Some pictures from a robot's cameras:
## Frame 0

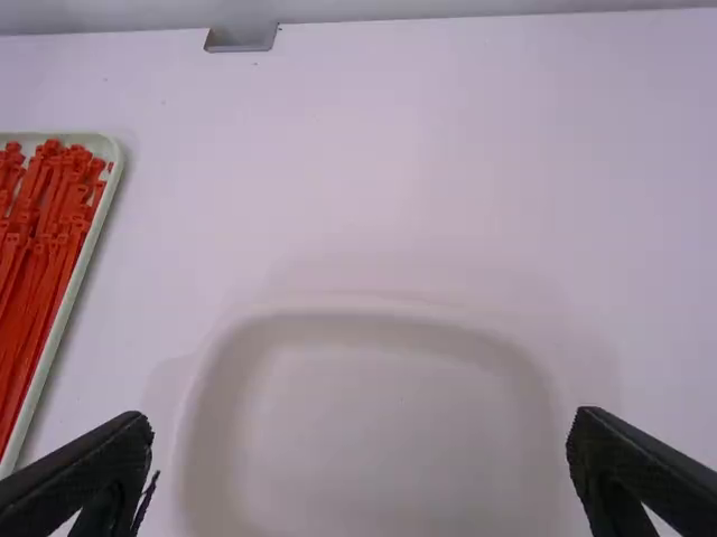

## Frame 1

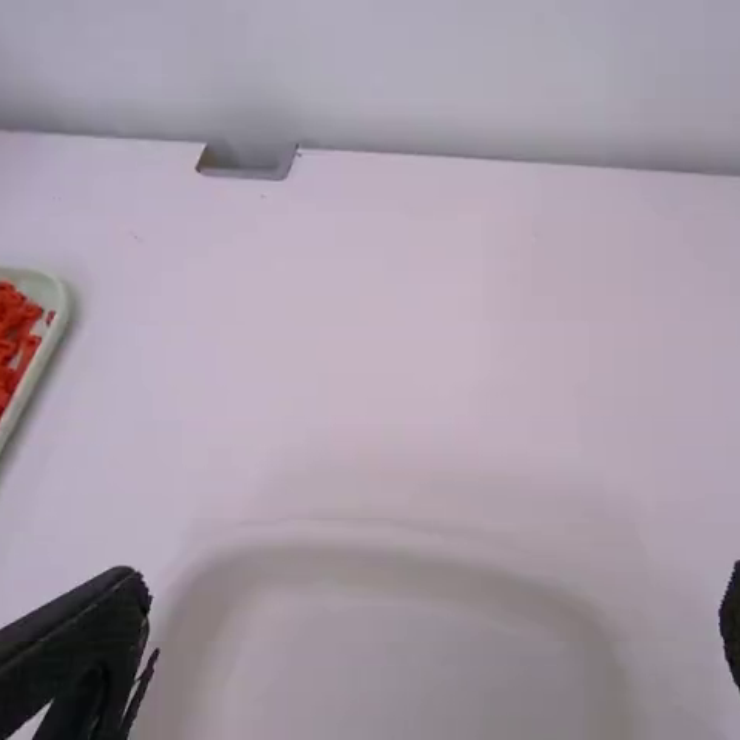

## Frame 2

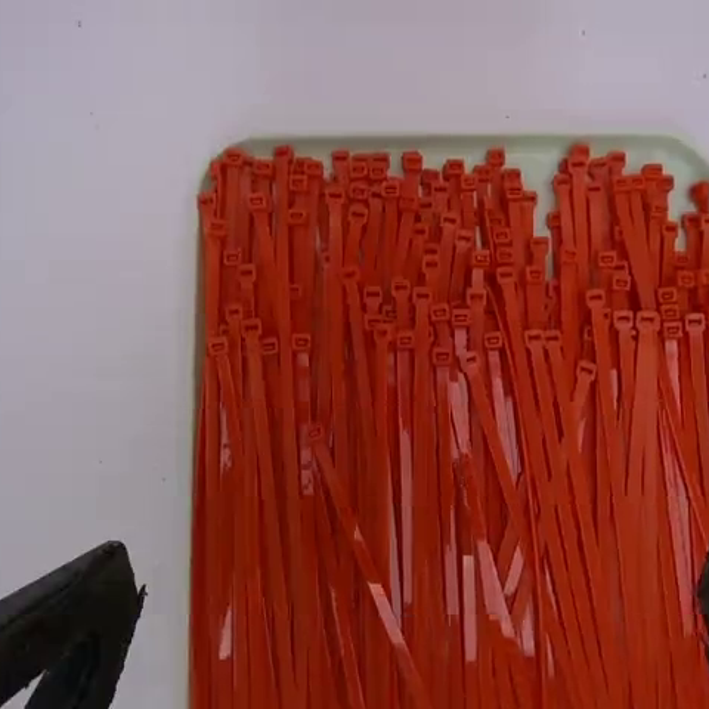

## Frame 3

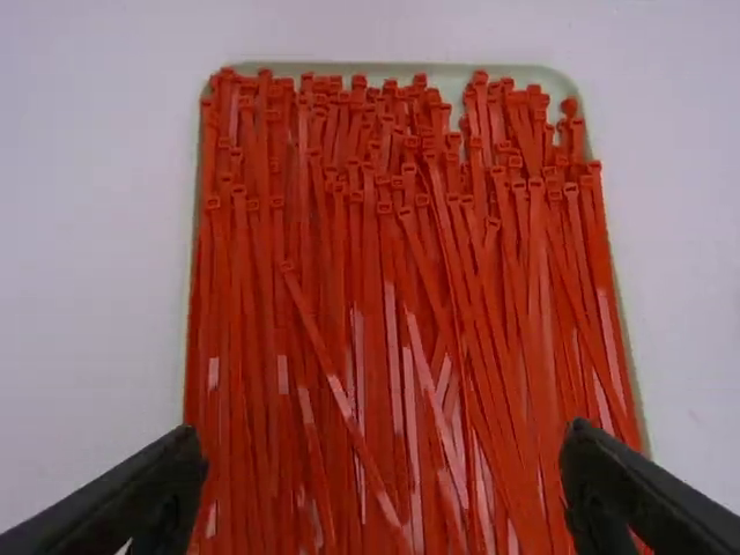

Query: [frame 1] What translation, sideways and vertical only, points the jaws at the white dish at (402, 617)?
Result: left: 1.5 centimeters and down: 13.1 centimeters
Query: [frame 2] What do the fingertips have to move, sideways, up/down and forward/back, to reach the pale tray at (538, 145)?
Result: right: 6.3 centimeters, up: 4.1 centimeters and forward: 24.7 centimeters
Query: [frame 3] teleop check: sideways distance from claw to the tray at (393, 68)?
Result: right: 0.9 centimeters
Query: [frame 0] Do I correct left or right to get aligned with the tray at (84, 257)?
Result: left
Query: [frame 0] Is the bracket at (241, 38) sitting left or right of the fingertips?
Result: left
